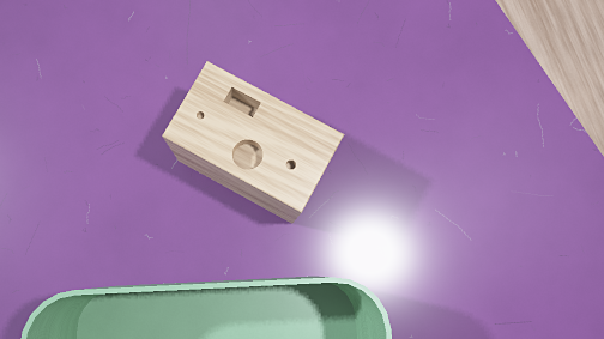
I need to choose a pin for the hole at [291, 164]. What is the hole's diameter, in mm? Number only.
5
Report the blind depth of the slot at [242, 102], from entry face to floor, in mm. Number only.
14
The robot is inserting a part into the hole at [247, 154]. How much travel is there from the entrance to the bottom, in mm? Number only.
9
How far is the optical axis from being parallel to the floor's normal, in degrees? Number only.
13
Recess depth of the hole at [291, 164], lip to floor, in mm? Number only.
7
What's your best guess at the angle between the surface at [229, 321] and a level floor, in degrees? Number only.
0
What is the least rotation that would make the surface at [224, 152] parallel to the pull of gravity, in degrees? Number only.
90
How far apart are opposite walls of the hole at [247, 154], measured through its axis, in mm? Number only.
16
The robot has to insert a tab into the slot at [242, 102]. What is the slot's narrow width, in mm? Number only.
9
